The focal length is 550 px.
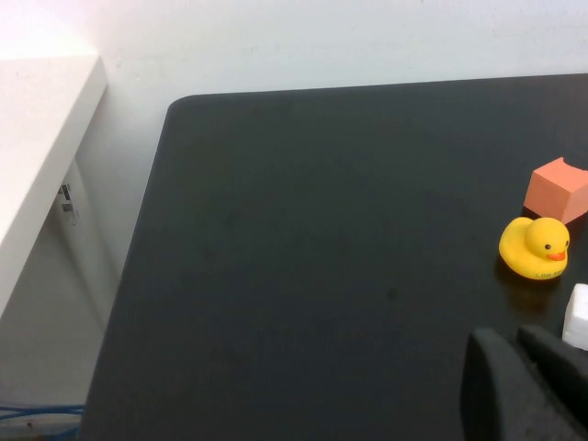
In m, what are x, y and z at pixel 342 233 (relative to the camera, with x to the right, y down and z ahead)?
(0.046, 0.005, 0.468)

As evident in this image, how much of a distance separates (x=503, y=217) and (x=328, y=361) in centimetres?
21.3

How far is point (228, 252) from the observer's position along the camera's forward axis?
452 millimetres

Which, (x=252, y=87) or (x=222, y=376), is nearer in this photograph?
(x=222, y=376)

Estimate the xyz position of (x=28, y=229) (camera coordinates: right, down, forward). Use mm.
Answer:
(-214, 1, 462)

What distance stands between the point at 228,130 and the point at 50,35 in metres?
0.23

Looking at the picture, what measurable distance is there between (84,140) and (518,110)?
1.697ft

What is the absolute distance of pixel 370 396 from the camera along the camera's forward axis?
13.79 inches

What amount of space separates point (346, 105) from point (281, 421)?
40.2cm

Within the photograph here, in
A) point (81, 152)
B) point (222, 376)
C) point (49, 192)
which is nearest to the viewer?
point (222, 376)

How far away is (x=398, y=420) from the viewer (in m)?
0.34

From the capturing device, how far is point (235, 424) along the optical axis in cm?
33.5

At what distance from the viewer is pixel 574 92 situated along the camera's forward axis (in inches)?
25.53

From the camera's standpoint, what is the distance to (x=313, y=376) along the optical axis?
362mm

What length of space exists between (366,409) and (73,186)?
449 millimetres

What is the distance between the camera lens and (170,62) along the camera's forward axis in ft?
2.13

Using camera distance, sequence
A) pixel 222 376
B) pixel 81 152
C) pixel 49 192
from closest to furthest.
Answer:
pixel 222 376 → pixel 49 192 → pixel 81 152

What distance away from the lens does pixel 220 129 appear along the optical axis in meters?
0.60

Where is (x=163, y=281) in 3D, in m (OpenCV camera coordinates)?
(-0.096, 0.041, 0.426)

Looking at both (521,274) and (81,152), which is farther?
(81,152)

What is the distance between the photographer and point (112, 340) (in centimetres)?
38.2

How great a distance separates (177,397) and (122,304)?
93 millimetres

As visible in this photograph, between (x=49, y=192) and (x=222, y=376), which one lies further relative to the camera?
(x=49, y=192)
